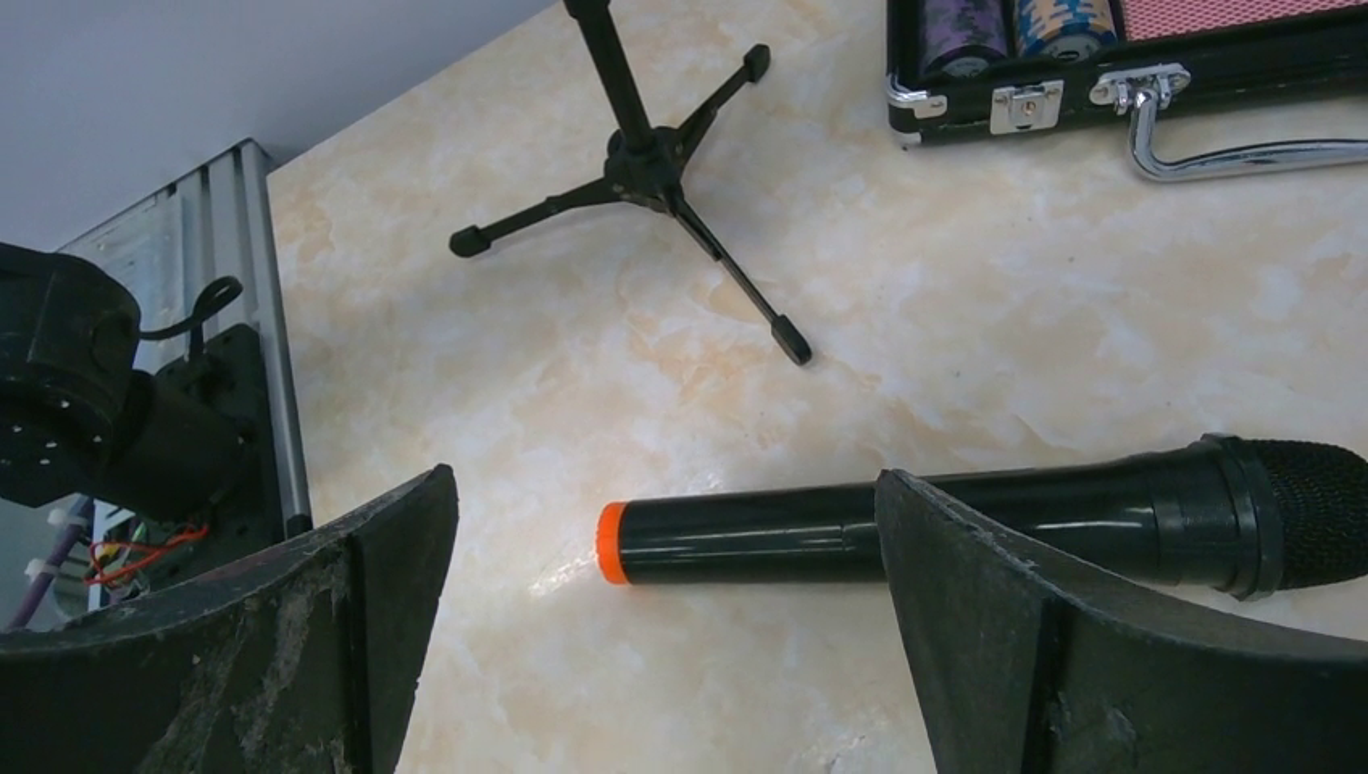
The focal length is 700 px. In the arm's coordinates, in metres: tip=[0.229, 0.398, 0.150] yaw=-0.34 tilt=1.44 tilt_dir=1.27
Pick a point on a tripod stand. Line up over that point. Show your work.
Tripod stand: at (647, 152)
Spot straight below the gripper: (771, 635)
Error right in the image ~ -0.038 m
Error up in the image ~ 0.220 m
Image right, in the arm's axes = (cos(yaw), sin(yaw)) = (cos(-0.34), sin(-0.34)) = (0.943, -0.333)
Image up, in the arm's axes = (-sin(yaw), cos(yaw)) = (0.333, 0.943)
Move = error right * image right + error up * image up = -0.038 * (0.943, -0.333) + 0.220 * (0.333, 0.943) = (0.037, 0.220) m
Target = tip + move = (0.229, 0.398) + (0.037, 0.220) = (0.266, 0.618) m
Length of the move = sqrt(0.037**2 + 0.220**2) = 0.223 m
Lined up before moving (within 0.02 m)? 0.223 >= 0.02, so no
